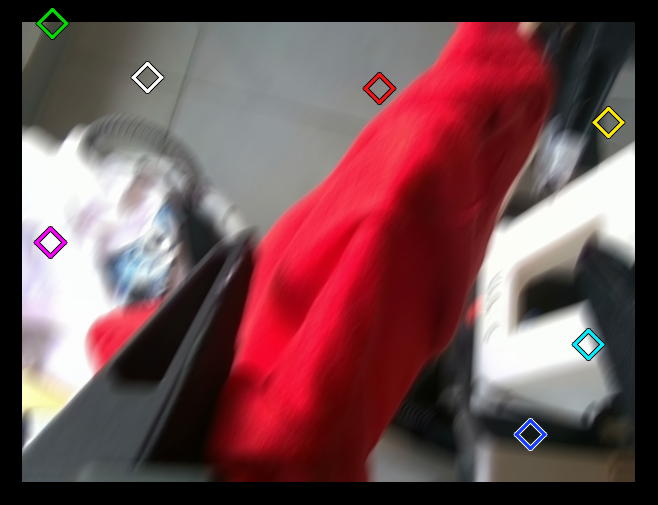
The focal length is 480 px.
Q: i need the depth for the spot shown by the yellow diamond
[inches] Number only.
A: 47.2
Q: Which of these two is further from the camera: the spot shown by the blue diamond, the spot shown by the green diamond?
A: spot shown by the green diamond
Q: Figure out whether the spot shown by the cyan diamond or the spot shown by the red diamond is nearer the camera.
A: spot shown by the cyan diamond
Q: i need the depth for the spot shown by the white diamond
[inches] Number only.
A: 41.2
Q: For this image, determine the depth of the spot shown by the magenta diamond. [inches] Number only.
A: 22.3
